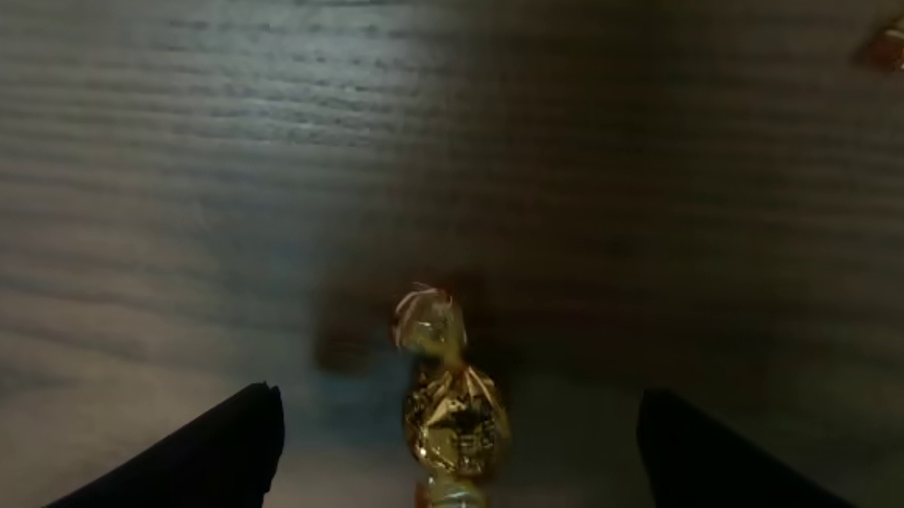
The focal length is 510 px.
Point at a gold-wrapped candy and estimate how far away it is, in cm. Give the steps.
Location: (449, 404)
Edge pixels: (404, 404), (496, 389)
Span in pixels = sqrt((496 - 404)^2 + (404 - 389)^2) = 93 px
Real span: about 2.0 cm
Depth = focal length * real span / span in pixels = 510 * 2.0 / 93 = 11.0 cm
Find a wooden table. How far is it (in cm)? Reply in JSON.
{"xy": [204, 133], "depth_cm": 9.9}
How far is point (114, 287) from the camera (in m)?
0.11
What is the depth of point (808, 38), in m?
0.09
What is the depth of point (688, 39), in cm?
9.1
